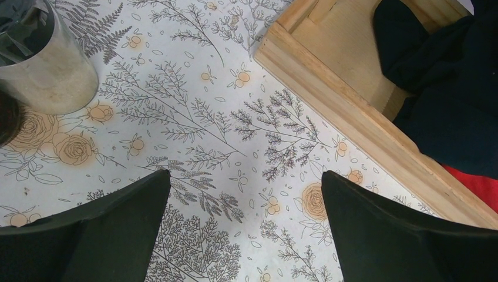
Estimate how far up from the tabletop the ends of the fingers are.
Roughly 10.3 centimetres.
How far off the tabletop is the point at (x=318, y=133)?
Roughly 0.0 centimetres.
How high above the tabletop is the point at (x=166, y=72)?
Roughly 0.0 centimetres.
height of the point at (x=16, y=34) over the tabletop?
Roughly 10.2 centimetres.
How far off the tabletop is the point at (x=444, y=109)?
Roughly 6.9 centimetres.
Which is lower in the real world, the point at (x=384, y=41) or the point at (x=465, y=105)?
The point at (x=384, y=41).
